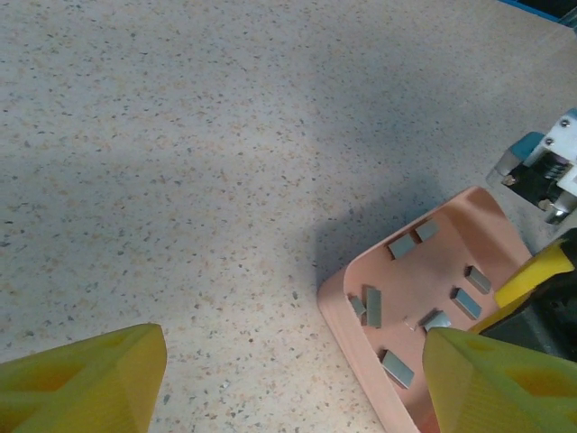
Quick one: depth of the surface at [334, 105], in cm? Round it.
31 cm
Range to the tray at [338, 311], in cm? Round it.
21 cm
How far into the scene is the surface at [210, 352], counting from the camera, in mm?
198 mm
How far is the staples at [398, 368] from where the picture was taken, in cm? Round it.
24 cm
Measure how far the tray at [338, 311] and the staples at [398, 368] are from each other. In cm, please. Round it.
7 cm
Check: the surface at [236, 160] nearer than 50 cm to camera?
yes
